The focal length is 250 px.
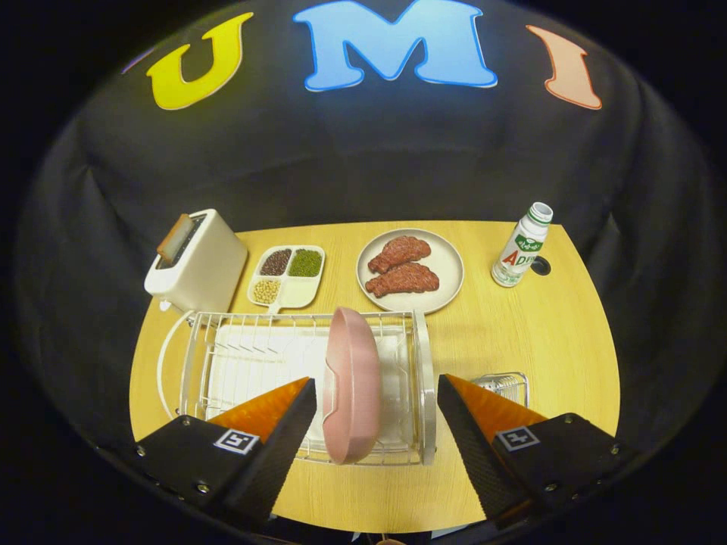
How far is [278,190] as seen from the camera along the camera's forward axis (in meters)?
0.54

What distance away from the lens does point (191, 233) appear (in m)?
0.41

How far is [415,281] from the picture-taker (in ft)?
1.42

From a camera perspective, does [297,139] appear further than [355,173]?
No

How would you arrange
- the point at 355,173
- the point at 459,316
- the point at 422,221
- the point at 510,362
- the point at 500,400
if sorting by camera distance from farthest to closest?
the point at 422,221 → the point at 355,173 → the point at 459,316 → the point at 510,362 → the point at 500,400

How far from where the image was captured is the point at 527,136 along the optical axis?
1.136 feet

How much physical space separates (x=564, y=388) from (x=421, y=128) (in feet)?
1.97

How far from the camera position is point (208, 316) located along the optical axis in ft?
1.34

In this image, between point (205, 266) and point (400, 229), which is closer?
point (205, 266)

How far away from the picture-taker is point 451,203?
532 millimetres

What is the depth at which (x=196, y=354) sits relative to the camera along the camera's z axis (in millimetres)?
399

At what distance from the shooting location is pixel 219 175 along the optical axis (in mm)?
487

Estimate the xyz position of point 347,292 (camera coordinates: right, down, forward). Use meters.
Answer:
(-0.029, 0.043, 0.460)

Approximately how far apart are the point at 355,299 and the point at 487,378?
27.6 cm

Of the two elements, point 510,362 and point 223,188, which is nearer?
point 510,362

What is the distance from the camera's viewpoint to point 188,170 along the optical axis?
0.46 meters

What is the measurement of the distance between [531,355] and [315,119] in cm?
62.7

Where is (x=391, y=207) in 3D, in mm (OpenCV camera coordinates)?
(65, -176, 565)

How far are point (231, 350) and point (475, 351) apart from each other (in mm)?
434

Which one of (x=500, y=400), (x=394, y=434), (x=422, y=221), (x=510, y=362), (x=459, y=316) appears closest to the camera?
(x=500, y=400)

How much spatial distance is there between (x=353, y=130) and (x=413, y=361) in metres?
0.48

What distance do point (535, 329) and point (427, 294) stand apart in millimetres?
218

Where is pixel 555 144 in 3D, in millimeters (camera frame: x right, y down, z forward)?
(404, -326, 340)
